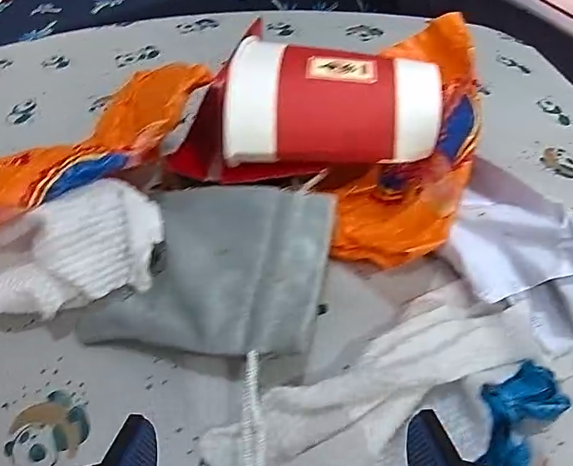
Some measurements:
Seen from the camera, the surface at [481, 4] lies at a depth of 68.5 cm.
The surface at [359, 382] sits 15.4 cm from the camera.
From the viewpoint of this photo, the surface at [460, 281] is 20.6 cm away.
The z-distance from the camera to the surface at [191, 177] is 23.0 cm.
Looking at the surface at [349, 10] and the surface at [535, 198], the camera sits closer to the surface at [535, 198].
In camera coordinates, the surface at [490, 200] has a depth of 21.2 cm.
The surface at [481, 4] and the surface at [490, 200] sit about 61.4 cm from each other.
